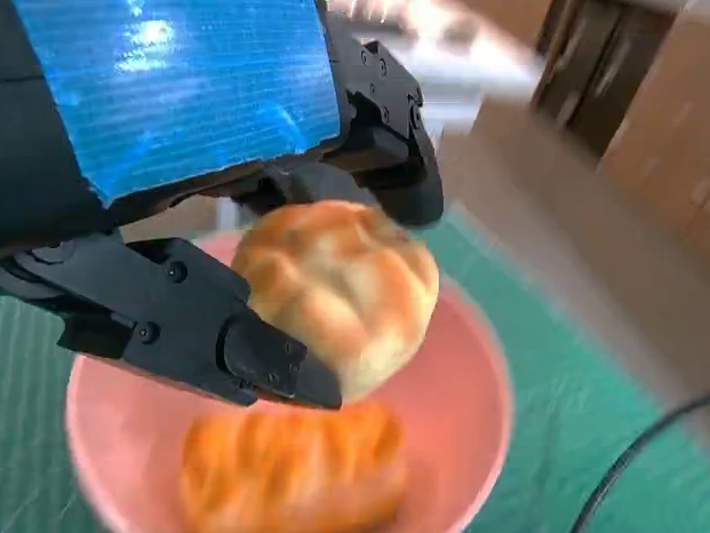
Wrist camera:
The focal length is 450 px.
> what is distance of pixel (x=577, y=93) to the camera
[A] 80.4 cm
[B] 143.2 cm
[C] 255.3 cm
C
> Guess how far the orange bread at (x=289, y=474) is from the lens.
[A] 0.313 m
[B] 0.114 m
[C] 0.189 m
C
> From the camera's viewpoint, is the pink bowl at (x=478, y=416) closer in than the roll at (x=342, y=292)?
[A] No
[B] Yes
A
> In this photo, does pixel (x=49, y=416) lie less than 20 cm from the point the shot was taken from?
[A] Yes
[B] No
B
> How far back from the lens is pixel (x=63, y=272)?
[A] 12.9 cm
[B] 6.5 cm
B
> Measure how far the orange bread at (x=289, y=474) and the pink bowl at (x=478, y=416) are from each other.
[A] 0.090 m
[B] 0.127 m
A
